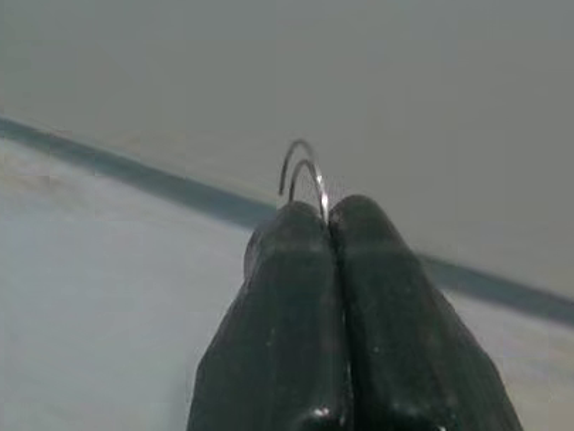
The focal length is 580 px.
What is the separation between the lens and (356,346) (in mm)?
65

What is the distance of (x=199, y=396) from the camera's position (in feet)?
0.208

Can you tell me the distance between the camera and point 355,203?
94mm

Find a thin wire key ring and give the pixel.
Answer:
(304, 172)

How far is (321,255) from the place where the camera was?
0.246 ft

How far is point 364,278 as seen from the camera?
0.071m

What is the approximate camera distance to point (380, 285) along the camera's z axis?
2.71 inches

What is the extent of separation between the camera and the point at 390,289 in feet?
0.223

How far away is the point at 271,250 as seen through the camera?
0.250 ft
